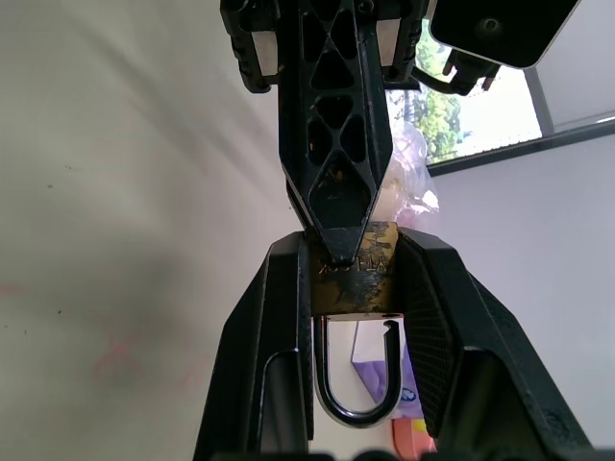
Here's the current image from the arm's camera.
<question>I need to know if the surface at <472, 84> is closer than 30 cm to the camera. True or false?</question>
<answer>True</answer>
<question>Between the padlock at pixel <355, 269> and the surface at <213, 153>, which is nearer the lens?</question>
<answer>The padlock at pixel <355, 269></answer>
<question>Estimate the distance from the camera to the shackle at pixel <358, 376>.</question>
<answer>44.1 cm</answer>
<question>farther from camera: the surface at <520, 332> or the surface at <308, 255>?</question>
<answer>The surface at <308, 255></answer>
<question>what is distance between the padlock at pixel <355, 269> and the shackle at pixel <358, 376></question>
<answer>39.0 cm</answer>
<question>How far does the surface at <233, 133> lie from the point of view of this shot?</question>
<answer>28.1 cm</answer>
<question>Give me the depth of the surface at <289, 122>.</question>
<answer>10.0 cm</answer>
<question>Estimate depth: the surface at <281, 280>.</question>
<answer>7.5 cm</answer>
